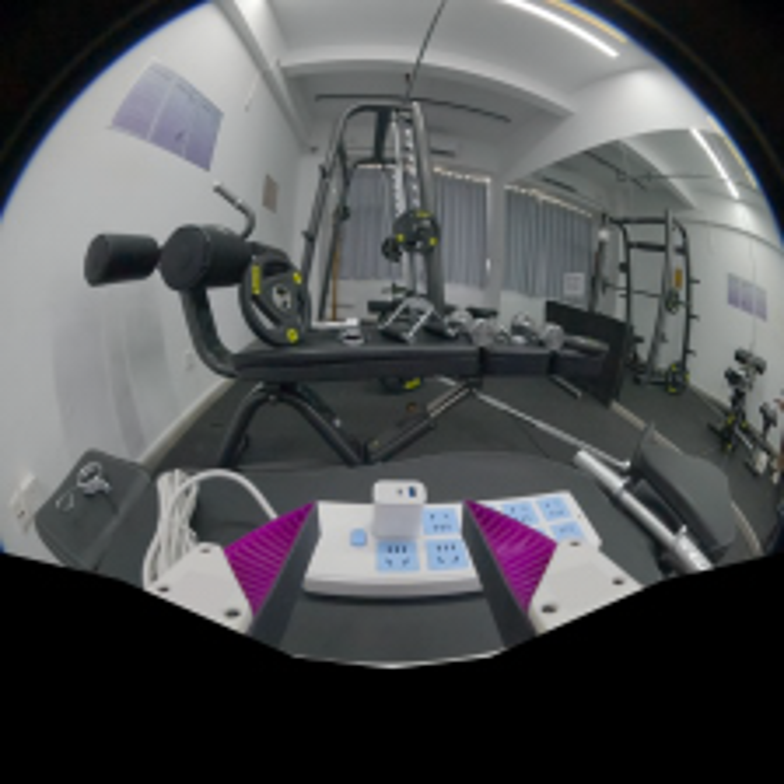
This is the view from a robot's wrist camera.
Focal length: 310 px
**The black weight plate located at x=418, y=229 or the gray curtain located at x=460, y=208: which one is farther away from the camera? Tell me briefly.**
The gray curtain is further.

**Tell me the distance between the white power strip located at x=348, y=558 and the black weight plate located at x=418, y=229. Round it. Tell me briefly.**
Estimated: 1.96 metres.

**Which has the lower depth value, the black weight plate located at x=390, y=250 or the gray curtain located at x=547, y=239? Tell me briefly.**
The black weight plate, I think.

